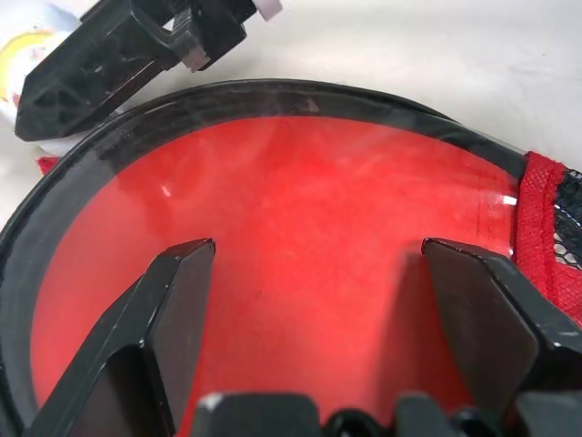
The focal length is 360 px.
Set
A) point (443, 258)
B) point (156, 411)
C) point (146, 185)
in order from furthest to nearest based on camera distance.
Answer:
point (146, 185) → point (443, 258) → point (156, 411)

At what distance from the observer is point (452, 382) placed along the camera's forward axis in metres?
0.084

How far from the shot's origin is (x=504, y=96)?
161 millimetres

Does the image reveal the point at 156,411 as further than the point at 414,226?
No

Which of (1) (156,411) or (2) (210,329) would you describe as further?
(2) (210,329)

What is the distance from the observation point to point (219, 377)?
9.0 centimetres

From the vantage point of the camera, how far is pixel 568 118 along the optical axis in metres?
0.151

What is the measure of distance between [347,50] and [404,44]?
3.0 centimetres

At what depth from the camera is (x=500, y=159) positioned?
12.3cm

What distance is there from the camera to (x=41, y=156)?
144 millimetres

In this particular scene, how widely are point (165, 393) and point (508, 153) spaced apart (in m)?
0.129

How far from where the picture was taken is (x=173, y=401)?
0.215 feet

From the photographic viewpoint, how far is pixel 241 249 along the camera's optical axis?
11.3 centimetres

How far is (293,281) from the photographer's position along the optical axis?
10.7 cm

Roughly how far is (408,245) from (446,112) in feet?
0.262

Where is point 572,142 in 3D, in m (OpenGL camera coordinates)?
(0.114, 0.033, -0.144)

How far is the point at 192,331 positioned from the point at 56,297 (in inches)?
2.01

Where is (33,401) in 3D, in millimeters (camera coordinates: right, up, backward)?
(-60, -42, -83)

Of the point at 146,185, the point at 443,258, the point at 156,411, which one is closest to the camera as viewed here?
the point at 156,411

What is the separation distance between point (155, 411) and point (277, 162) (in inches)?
3.62

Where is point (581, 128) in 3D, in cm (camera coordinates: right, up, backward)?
(12.1, 4.0, -14.8)
